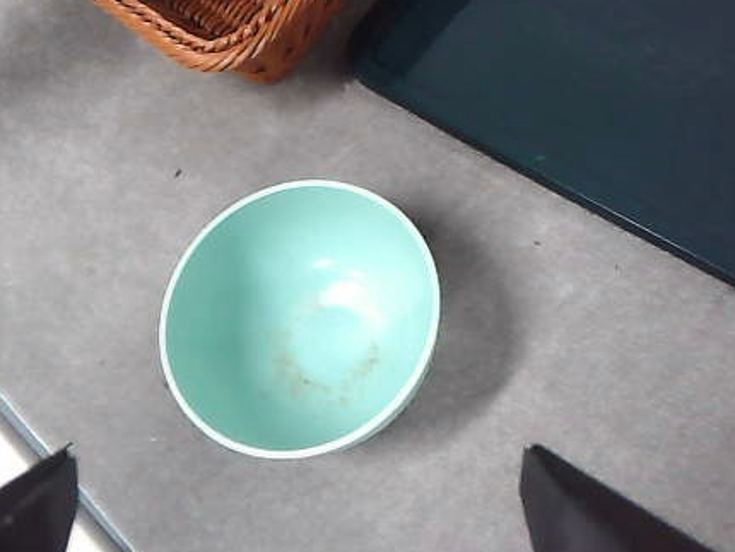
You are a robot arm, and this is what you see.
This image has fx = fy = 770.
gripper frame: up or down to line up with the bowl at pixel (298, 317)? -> Down
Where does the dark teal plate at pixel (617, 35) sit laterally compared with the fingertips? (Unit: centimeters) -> Right by 15.0 cm
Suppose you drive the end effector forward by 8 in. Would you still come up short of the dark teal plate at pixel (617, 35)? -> Yes
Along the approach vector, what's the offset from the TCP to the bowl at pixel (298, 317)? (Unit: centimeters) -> 23.4 cm
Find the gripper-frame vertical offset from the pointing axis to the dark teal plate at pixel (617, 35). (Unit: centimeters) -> Up by 5.1 cm
